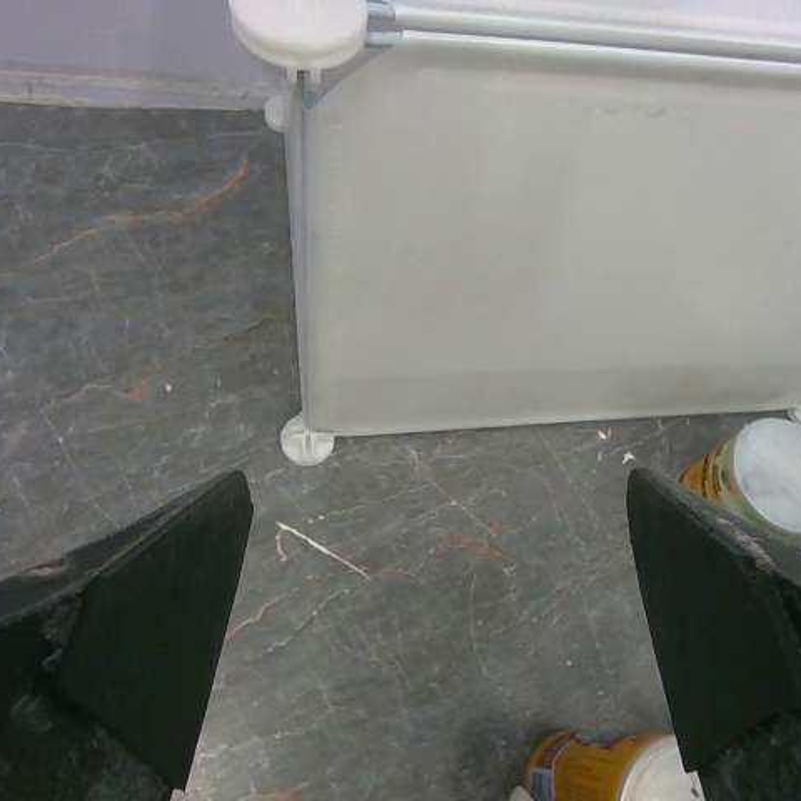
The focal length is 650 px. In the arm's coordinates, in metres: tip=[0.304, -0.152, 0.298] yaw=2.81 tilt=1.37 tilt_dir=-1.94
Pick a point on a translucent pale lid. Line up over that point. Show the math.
Translucent pale lid: at (786, 471)
Where the gripper would land: (352, 645)
Gap right in the picture: about 0.256 m
Gap up in the picture: about 0.095 m
Picture right, in the arm's axes = (cos(yaw), sin(yaw)) = (cos(2.81), sin(2.81)) = (-0.946, 0.326)
Picture up, in the arm's axes = (-sin(yaw), cos(yaw)) = (-0.326, -0.946)
Move = gap right * picture right + gap up * picture up = 0.256 * (-0.946, 0.326) + 0.095 * (-0.326, -0.946) = (-0.273, -0.006) m
Target = tip + move = (0.304, -0.152) + (-0.273, -0.006) = (0.031, -0.158) m
Length of the move = sqrt((-0.273)^2 + (-0.006)^2) = 0.273 m
Already lined up (within 0.02 m)? 0.273 >= 0.02, so no
